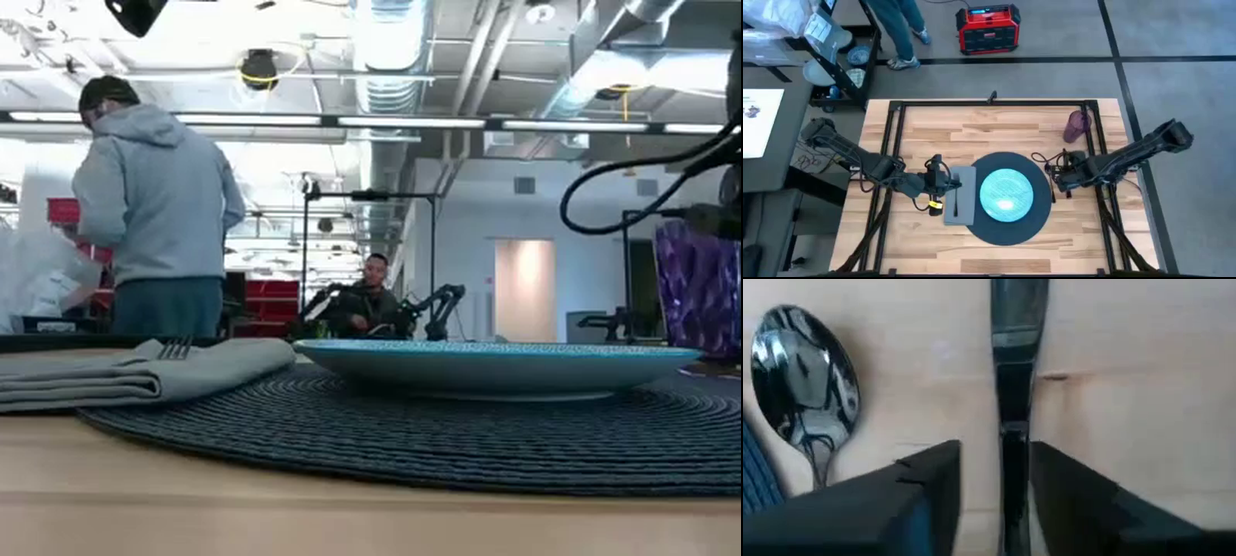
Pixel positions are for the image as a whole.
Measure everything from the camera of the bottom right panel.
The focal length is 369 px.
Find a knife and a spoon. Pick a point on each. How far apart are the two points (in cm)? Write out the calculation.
Knife: pixel (1018, 328), depth: about 12.2 cm
Spoon: pixel (806, 395), depth: about 12.6 cm
Offset across the image: about 7.5 cm
Depth offset = 12.6 - 12.2 = 0.4 cm
Distance = sqrt(offset across the image^2 + depth offset^2) = sqrt(7.5^2 + 0.4^2) = 7.5 cm
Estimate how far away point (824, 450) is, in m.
0.132
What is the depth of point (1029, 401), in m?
0.124
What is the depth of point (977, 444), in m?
0.128
